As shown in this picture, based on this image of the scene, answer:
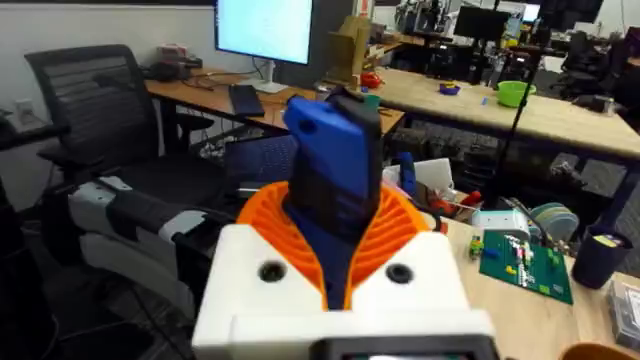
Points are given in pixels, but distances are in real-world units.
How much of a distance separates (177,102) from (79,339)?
1100 mm

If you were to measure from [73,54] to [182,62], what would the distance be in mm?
778

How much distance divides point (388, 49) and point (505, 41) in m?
1.893

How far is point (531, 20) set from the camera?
5707 mm

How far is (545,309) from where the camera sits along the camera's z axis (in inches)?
24.65

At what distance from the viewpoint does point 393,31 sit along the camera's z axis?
4852 mm

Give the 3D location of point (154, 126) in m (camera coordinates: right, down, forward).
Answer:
(-0.892, -0.253, 1.921)

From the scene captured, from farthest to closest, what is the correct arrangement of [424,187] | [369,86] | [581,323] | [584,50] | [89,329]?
[584,50] > [369,86] > [89,329] > [424,187] > [581,323]

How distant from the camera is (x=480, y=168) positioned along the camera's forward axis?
8.577 ft

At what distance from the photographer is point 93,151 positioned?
5.376 feet

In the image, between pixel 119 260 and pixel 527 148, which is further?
pixel 527 148

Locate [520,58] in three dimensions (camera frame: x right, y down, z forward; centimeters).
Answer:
(130.9, -77.6, 243.8)

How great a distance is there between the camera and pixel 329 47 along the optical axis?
2.326 meters

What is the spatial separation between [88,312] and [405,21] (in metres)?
4.748

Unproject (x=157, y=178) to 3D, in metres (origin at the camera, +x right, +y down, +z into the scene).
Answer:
(-0.792, 0.018, 1.737)

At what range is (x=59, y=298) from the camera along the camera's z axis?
65.37 inches

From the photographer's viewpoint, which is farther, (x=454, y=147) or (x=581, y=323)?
(x=454, y=147)

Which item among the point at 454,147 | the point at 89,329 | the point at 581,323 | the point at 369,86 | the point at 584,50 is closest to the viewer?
the point at 581,323

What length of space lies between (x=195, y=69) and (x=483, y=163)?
2.070 metres

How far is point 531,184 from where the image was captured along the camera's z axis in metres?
2.055

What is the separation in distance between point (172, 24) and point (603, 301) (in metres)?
2.661

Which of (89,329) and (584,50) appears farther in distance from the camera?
(584,50)

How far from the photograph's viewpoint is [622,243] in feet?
2.163
